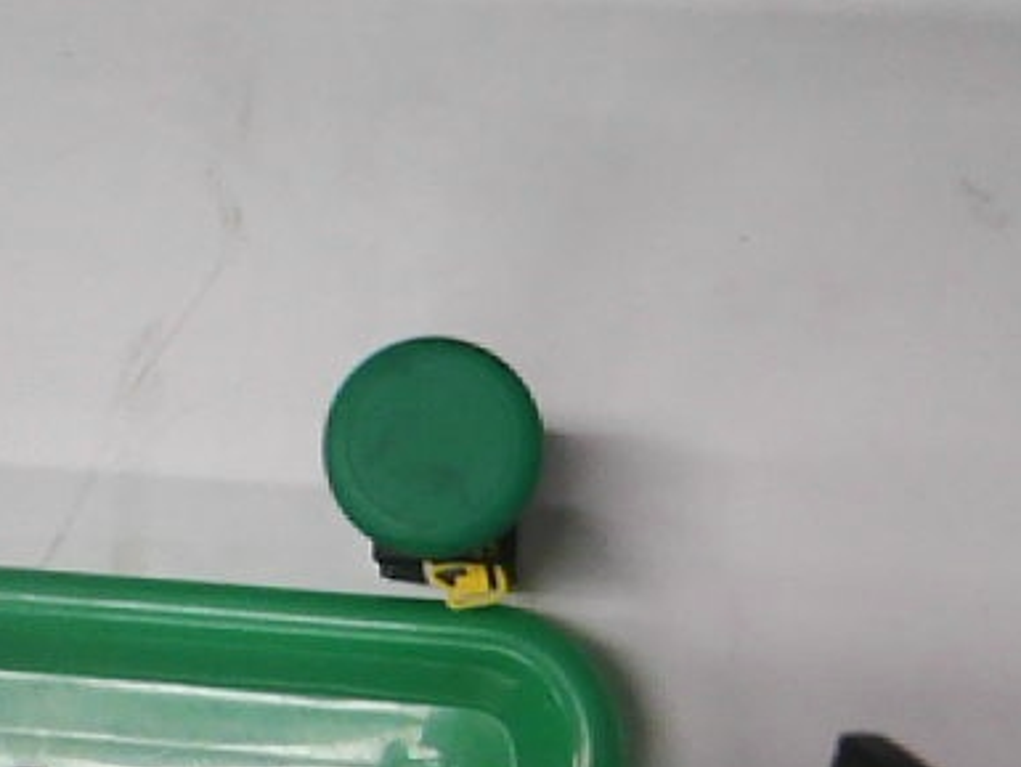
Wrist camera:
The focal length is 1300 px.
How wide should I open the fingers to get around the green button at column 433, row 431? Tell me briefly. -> Roughly 3.7 cm.
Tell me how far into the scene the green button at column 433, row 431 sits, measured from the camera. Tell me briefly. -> About 22.5 cm.
